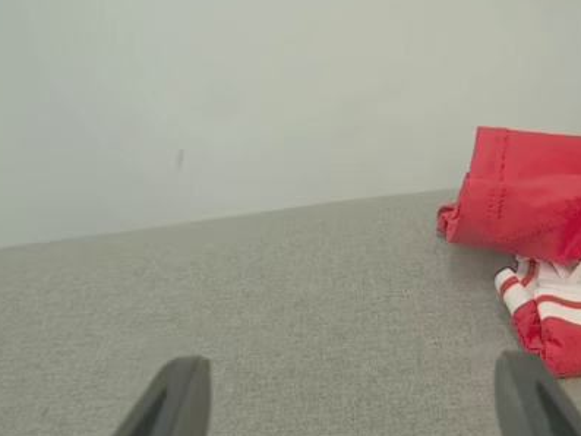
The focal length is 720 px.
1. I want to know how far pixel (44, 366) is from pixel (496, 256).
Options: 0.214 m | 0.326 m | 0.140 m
0.214 m
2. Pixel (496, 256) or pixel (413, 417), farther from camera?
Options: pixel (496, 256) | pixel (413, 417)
pixel (496, 256)
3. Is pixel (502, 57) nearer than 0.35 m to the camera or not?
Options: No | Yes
No
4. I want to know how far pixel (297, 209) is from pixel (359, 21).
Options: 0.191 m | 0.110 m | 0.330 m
0.191 m
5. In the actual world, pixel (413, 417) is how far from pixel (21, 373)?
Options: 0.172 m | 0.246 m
0.172 m
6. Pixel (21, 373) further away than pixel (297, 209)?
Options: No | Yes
No
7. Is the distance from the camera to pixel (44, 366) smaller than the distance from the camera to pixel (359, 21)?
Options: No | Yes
Yes
